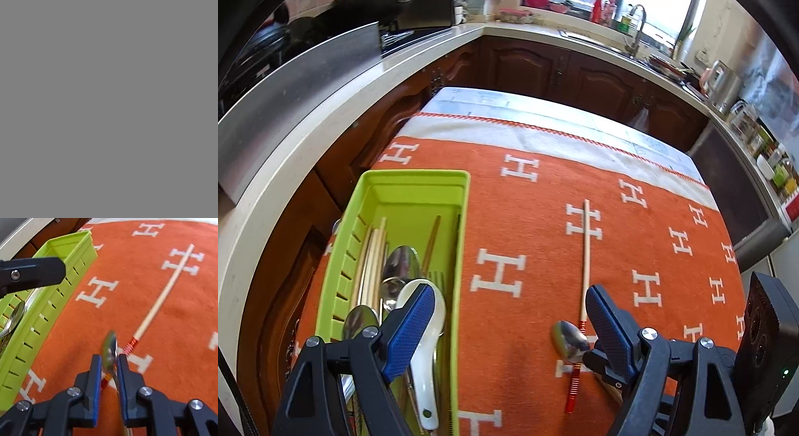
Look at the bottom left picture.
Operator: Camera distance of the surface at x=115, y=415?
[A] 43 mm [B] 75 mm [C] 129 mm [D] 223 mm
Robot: [C] 129 mm
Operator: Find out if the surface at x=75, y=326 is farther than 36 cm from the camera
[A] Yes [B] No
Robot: [B] No
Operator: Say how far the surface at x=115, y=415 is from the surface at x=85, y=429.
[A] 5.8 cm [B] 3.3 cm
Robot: [B] 3.3 cm
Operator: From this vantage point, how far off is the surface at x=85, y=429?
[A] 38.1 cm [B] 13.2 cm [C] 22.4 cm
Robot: [B] 13.2 cm
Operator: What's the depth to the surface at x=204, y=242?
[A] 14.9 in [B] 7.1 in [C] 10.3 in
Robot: [B] 7.1 in
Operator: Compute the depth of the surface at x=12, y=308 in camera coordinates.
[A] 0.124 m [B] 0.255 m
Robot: [B] 0.255 m
